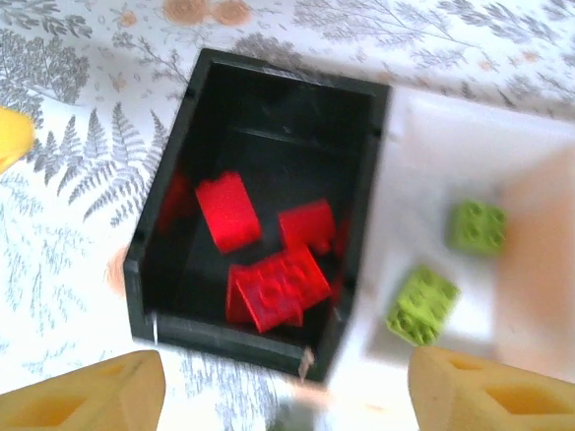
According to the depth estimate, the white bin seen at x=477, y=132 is 0.237 metres from the camera.
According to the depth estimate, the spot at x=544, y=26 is 0.345 metres from the camera.
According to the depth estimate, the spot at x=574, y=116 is 0.318 metres from the camera.
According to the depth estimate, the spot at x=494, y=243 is 0.257 metres from the camera.
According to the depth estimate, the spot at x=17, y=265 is 0.271 metres from the camera.
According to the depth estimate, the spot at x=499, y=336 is 0.256 metres from the camera.
